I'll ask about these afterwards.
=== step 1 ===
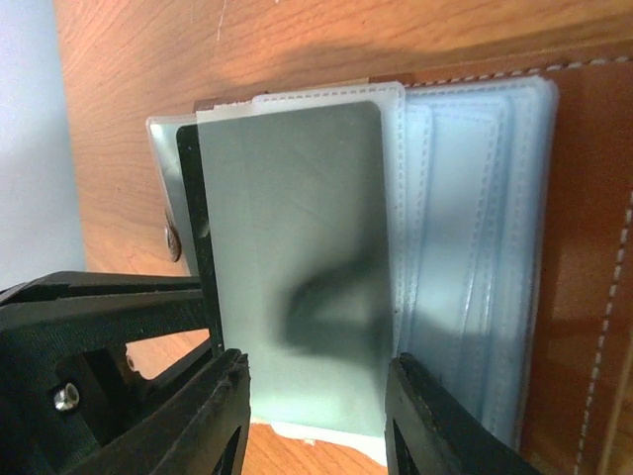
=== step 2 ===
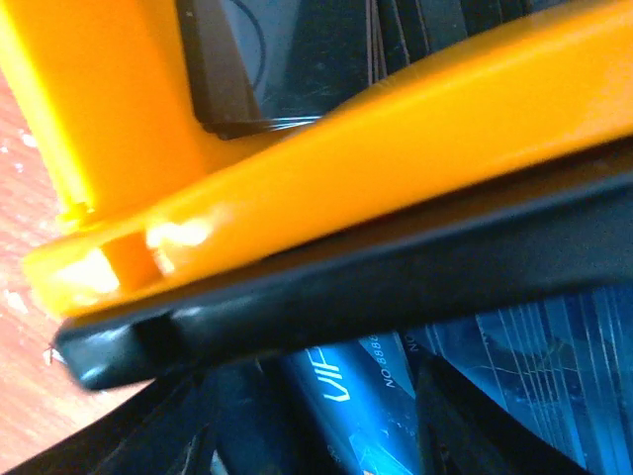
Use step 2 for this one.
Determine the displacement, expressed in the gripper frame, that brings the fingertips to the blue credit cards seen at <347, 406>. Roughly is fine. 8 mm right, 27 mm down, 11 mm forward
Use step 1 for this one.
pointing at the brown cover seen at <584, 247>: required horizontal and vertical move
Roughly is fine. 45 mm right, 40 mm up
